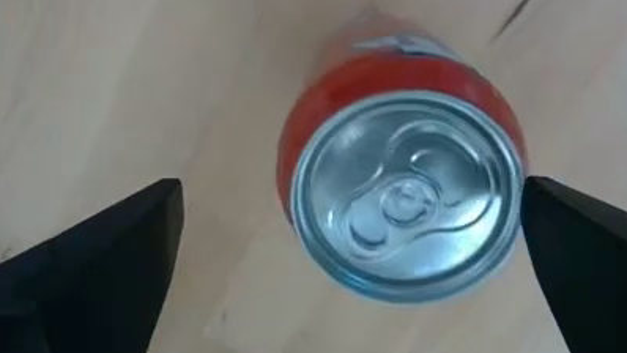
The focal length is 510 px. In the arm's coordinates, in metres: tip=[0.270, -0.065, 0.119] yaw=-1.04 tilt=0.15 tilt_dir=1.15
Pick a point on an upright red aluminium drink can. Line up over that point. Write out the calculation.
Upright red aluminium drink can: at (404, 191)
Where the gripper would land: (340, 185)
Error right in the image: about 0.014 m
Error up in the image: about 0.000 m
Image right, in the arm's axes = (cos(yaw), sin(yaw)) = (cos(-1.04), sin(-1.04)) = (0.506, -0.862)
Image up, in the arm's axes = (-sin(yaw), cos(yaw)) = (0.862, 0.506)
Move = error right * image right + error up * image up = 0.014 * (0.506, -0.862) + 0.000 * (0.862, 0.506) = (0.007, -0.012) m
Goal = tip + move = (0.270, -0.065) + (0.007, -0.012) = (0.277, -0.077) m
Length of the move = sqrt(0.007^2 + (-0.012)^2) = 0.014 m
Lined up already (within 0.02 m)? 0.014 < 0.02, so yes
